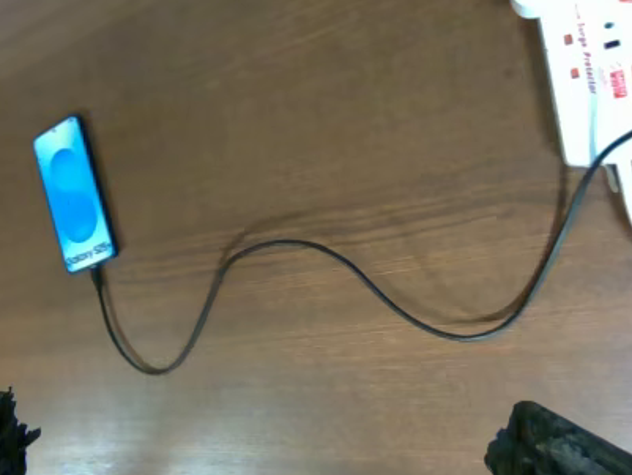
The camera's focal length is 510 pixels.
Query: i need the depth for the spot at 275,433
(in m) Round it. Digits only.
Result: 0.46
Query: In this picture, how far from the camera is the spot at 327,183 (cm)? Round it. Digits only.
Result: 43
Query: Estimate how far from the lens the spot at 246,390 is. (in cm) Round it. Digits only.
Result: 47
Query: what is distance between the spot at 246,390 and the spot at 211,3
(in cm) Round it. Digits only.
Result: 36
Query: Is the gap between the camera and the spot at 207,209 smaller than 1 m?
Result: yes
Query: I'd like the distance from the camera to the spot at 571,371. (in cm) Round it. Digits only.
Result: 38
